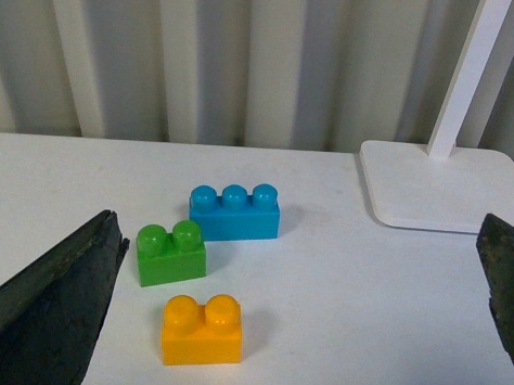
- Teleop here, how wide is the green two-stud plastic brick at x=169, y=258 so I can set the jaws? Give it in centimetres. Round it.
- Roughly 6 cm.
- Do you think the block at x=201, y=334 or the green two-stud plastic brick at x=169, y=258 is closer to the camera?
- The block.
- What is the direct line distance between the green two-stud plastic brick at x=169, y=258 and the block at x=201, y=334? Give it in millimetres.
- Roughly 89 mm.
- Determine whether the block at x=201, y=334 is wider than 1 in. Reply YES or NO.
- YES.
